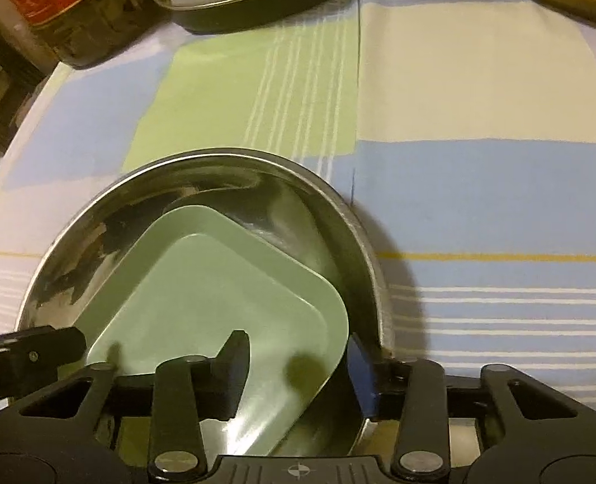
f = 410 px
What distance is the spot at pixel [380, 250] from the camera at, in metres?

0.199 m

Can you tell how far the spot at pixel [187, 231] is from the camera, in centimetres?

23.8 cm

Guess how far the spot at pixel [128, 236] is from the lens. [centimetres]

23.6 cm

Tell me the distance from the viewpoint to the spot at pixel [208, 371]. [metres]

0.094 m

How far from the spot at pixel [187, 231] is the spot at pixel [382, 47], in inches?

7.2 in

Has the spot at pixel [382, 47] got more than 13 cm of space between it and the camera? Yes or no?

yes

